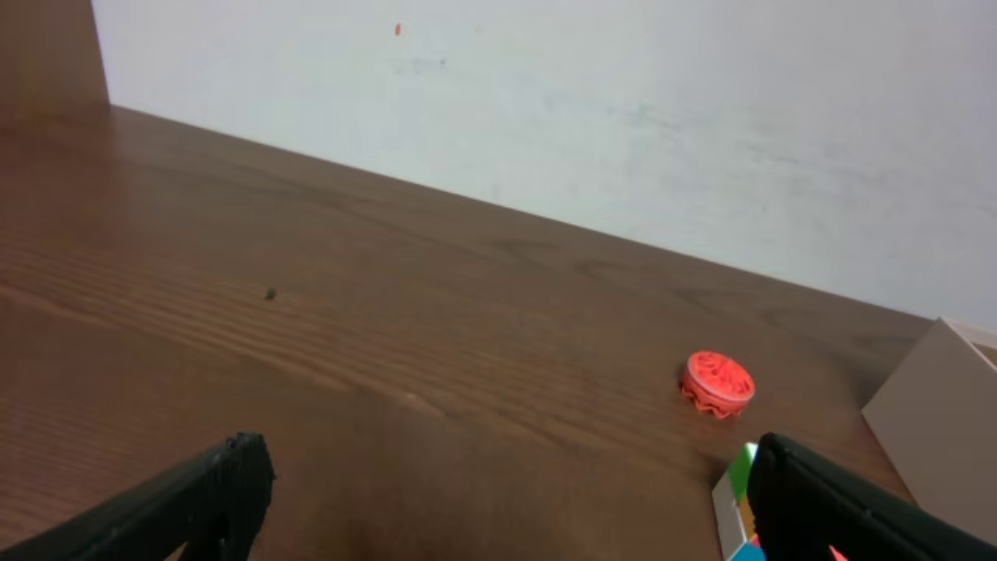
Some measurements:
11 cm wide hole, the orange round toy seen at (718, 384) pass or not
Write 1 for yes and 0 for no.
1
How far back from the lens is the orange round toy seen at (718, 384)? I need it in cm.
37.5
